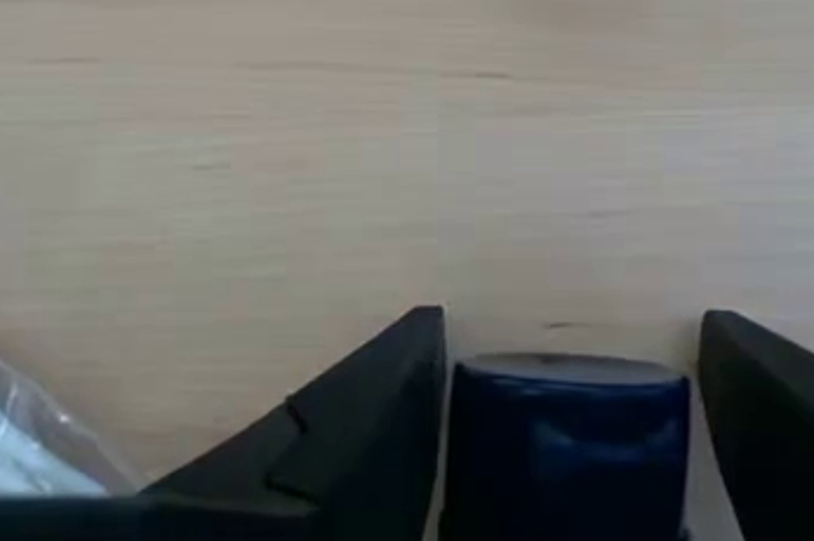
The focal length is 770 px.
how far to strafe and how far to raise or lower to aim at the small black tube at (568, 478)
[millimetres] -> Left 4mm / down 0mm
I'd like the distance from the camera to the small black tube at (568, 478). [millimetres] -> Approx. 83mm
